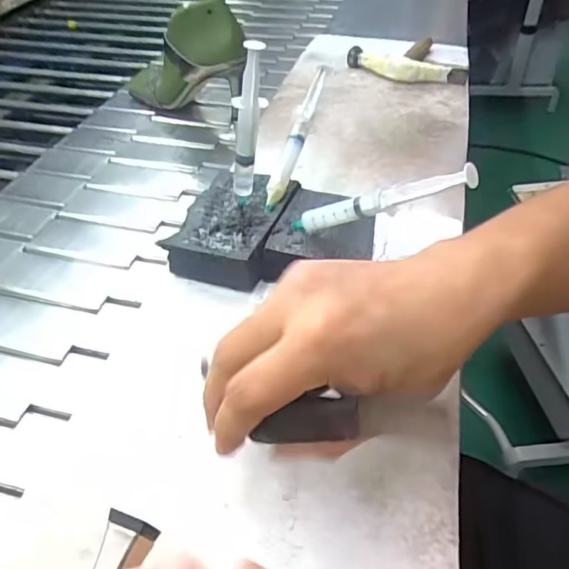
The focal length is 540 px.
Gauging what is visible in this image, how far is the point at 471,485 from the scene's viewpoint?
0.473 metres

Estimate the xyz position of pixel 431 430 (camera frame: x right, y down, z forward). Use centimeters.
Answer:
(6.3, 6.2, 22.9)

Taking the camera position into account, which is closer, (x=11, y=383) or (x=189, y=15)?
(x=11, y=383)

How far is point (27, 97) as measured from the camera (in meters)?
0.888

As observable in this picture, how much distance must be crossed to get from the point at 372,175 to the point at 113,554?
44.5cm

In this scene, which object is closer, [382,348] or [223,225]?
[382,348]

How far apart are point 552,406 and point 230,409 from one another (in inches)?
37.39

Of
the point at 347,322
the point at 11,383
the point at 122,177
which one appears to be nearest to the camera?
the point at 347,322

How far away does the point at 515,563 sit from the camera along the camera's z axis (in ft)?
1.484

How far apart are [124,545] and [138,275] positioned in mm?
334

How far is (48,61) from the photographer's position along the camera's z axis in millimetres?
1047

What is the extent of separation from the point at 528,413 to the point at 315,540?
0.852 metres

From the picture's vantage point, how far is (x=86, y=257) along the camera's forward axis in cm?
57.5

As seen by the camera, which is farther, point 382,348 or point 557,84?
point 557,84

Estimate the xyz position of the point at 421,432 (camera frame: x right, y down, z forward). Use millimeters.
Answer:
(59, 64, 230)

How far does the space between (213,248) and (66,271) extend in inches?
8.21

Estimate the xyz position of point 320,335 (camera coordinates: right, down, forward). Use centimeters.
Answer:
(1.5, 2.2, 22.9)

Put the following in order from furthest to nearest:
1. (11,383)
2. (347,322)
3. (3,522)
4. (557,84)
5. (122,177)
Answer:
(557,84)
(122,177)
(11,383)
(3,522)
(347,322)

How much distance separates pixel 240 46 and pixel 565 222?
54.3 centimetres

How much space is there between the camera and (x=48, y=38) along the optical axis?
116.1 centimetres

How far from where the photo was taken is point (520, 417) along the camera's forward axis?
101.9 centimetres

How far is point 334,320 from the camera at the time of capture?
0.233m

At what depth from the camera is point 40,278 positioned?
0.550m
